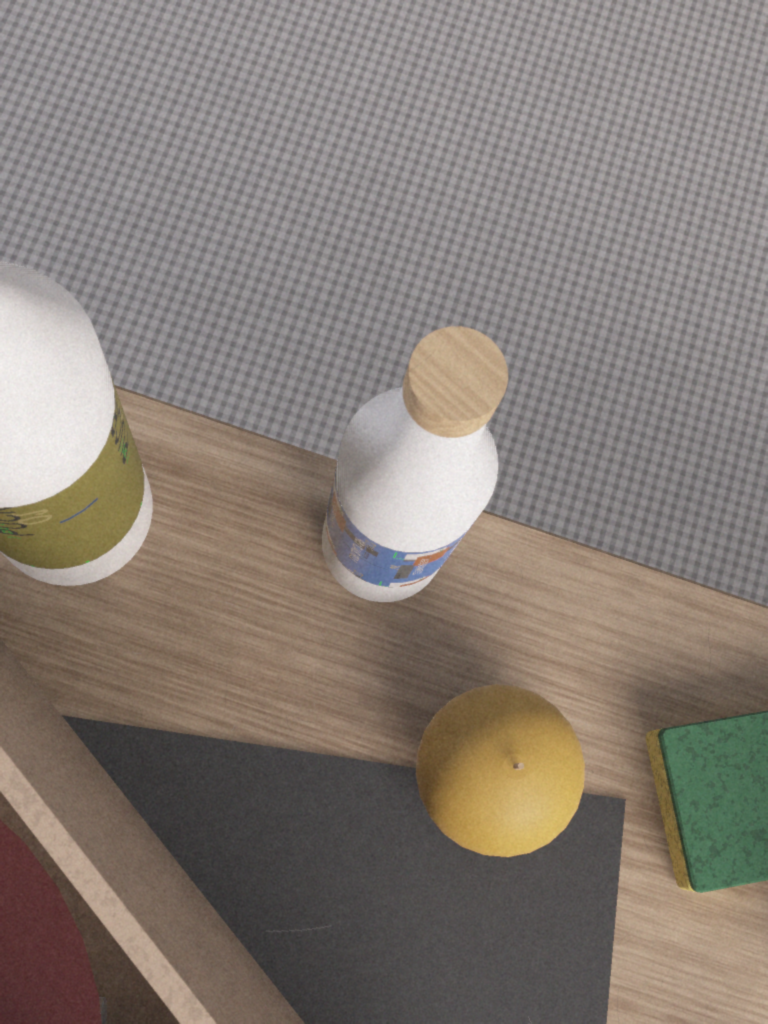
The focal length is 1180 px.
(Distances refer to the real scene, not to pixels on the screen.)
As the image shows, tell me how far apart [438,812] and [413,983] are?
0.288 feet

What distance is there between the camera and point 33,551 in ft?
1.58

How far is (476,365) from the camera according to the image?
0.35m

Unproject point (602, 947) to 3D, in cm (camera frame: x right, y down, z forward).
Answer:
(10.0, 19.8, 53.8)

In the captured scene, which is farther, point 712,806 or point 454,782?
point 712,806

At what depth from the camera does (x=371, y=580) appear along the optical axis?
0.52m

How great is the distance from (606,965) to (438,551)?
0.715 ft

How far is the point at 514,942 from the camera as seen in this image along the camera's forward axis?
0.54 metres

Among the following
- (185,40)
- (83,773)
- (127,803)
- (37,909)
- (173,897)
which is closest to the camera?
(37,909)

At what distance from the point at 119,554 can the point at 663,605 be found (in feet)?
0.86

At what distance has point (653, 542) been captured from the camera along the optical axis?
1254 mm

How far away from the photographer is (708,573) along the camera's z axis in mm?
1251

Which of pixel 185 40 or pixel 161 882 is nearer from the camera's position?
pixel 161 882

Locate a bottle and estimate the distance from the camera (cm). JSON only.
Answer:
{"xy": [415, 468], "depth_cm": 40.0}

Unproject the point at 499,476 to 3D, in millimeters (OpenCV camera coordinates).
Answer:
(123, -38, 1254)

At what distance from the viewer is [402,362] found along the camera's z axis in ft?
4.18

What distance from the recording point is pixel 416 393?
0.35 m

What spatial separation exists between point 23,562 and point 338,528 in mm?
140
